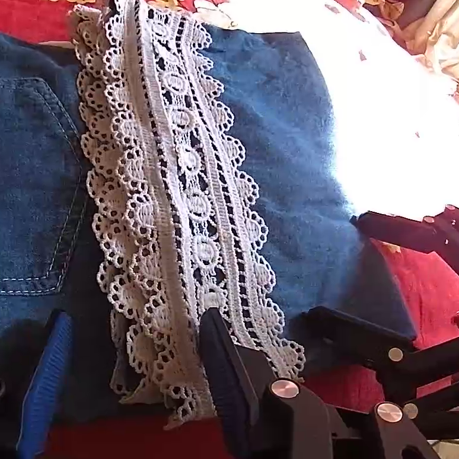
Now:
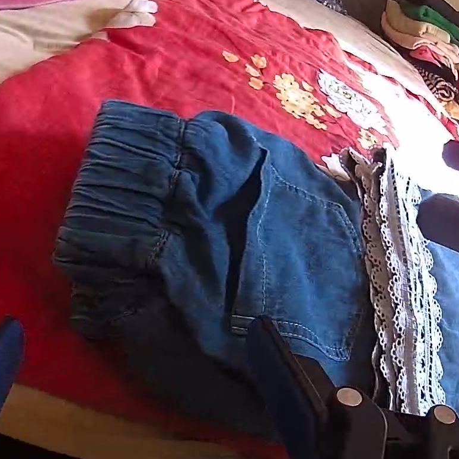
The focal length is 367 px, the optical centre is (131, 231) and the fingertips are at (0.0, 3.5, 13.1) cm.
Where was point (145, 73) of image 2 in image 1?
out of view
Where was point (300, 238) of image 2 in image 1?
out of view
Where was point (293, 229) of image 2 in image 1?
out of view
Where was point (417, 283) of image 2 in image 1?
[186, 152]
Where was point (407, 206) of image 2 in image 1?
[164, 50]
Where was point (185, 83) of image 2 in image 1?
out of view
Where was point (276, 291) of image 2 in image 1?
out of view
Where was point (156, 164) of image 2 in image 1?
out of view
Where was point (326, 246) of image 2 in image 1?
[8, 138]
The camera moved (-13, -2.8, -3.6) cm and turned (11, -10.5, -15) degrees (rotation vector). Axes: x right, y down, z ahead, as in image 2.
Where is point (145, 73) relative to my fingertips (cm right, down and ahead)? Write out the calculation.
In image 1: out of view, so can't triangulate
Depth ≈ 28.4 cm
Right of the camera ≈ 1.1 cm
Down from the camera ≈ -13.1 cm
From the fingertips = (right, down, depth) - fingertips = (1.1, -13.1, 28.4) - (0.0, 3.5, 13.1) = (1.1, -16.6, 15.3) cm
Would the fingertips close on that exact spot? no
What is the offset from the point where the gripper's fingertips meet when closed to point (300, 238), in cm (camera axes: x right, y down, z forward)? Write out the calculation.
In image 1: out of view, so can't triangulate
Depth ≈ 19.5 cm
Right of the camera ≈ 9.7 cm
Down from the camera ≈ 0.4 cm
From the fingertips = (right, down, depth) - fingertips = (9.7, 0.4, 19.5) - (0.0, 3.5, 13.1) = (9.7, -3.1, 6.4) cm
Would the fingertips close on that exact spot? no
